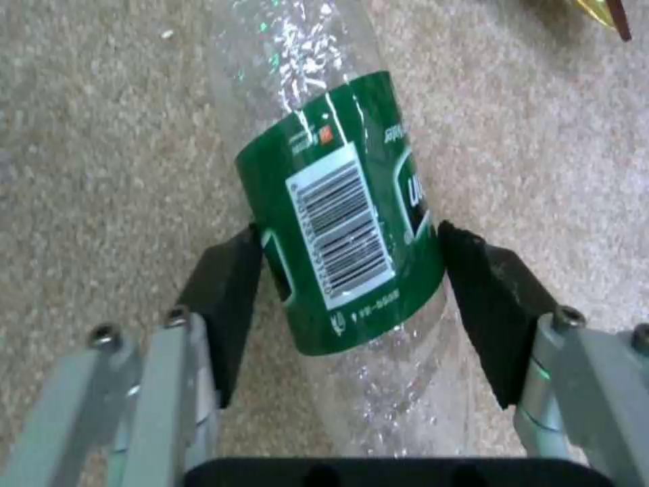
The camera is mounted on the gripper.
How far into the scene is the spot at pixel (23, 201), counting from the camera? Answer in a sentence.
The spot at pixel (23, 201) lies at roughly 11.4 cm from the camera.
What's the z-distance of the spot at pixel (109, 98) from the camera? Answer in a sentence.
The spot at pixel (109, 98) appears at a camera distance of 12.4 cm.
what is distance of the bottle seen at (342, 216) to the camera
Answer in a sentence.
Judging by eye, the bottle seen at (342, 216) is 11.2 cm from the camera.
